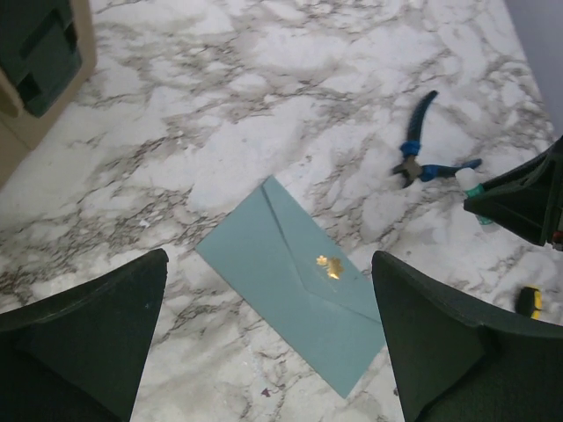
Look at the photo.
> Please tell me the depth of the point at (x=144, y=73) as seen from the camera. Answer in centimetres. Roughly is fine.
Roughly 34 centimetres from the viewpoint.
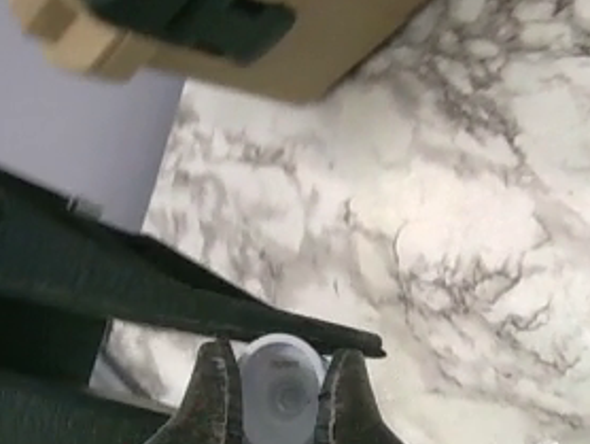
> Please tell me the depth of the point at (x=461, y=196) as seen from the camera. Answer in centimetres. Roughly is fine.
Roughly 48 centimetres from the viewpoint.
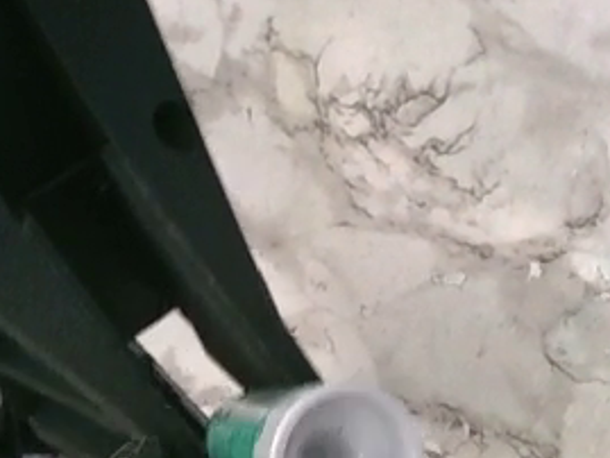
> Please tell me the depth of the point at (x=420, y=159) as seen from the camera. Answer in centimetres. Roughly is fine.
Roughly 44 centimetres from the viewpoint.
